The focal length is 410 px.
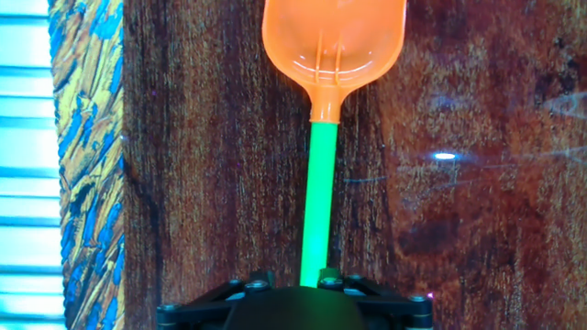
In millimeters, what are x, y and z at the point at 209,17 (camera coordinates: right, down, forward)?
(-69, -121, 328)

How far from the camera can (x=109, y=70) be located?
33.2 centimetres

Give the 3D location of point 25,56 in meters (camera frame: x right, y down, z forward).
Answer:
(-0.215, -0.091, 0.328)

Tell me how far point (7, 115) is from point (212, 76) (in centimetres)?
16.7

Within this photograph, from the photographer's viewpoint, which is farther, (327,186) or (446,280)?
(446,280)

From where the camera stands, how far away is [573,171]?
338mm

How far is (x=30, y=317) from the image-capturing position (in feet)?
1.124

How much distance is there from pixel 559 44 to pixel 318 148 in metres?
0.213

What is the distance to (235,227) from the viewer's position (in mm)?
339

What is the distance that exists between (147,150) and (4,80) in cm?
12.6

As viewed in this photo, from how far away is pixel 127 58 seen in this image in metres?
0.331

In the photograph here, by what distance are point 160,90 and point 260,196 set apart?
11.6 centimetres

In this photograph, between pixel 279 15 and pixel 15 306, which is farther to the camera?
pixel 15 306

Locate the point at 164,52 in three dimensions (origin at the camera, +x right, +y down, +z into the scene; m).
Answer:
(-0.105, -0.094, 0.330)

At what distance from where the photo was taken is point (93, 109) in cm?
33.4

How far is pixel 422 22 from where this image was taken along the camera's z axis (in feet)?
1.084

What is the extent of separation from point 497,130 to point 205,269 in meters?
0.263

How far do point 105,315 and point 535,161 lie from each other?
0.373m

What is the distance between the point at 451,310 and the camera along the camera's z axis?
34.6cm

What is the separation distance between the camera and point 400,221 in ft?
1.117

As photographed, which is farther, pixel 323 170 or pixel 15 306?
pixel 15 306
